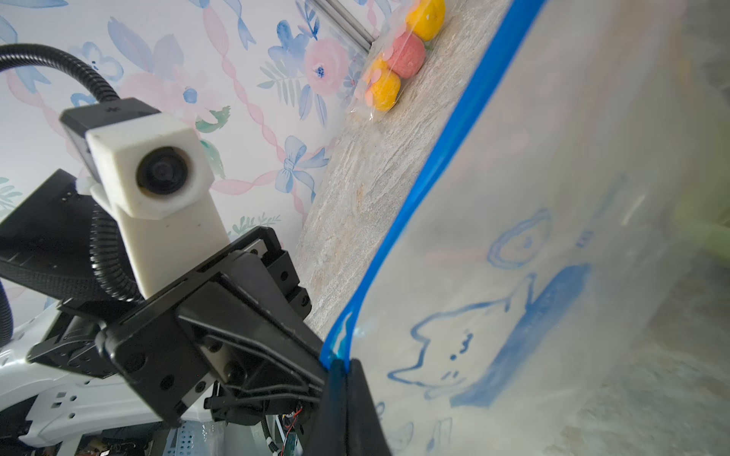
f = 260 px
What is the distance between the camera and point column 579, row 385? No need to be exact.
19 centimetres
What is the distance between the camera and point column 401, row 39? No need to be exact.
45 centimetres
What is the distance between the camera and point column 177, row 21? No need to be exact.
53 centimetres
